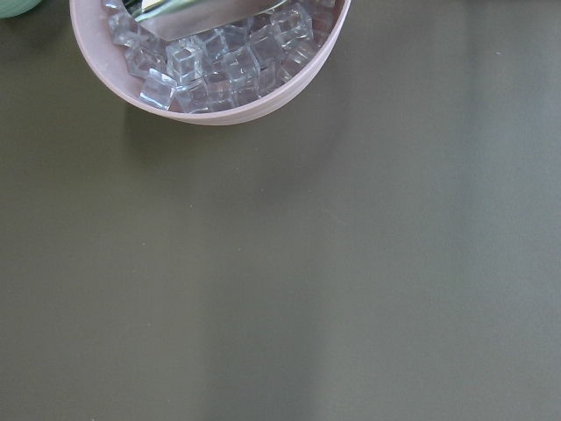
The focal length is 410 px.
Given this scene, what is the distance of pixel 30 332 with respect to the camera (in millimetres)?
365

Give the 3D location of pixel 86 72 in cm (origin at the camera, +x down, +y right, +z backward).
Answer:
(-13.0, -18.6, -38.5)

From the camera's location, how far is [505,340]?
12.20 inches

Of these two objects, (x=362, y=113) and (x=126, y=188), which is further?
(x=126, y=188)

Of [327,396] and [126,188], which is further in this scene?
[126,188]

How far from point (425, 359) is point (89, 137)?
1.147 ft

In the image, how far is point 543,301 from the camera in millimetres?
309

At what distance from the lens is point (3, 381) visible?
36.4cm

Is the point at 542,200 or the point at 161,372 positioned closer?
the point at 542,200

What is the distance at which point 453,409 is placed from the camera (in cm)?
31.0

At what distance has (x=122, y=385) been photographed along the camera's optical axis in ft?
1.143

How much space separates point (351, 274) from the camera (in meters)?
0.331

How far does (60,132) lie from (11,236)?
10.8 cm

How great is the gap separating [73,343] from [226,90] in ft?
0.847

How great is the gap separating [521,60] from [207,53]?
9.99 inches

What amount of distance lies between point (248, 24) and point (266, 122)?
8.2 cm

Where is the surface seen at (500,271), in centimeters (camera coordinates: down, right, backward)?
(4.9, 17.1, -31.5)

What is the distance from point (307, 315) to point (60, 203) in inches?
9.72

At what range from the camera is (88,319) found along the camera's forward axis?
359mm

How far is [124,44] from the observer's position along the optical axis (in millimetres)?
317

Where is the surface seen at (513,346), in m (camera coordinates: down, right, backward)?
(0.104, 0.177, -0.309)
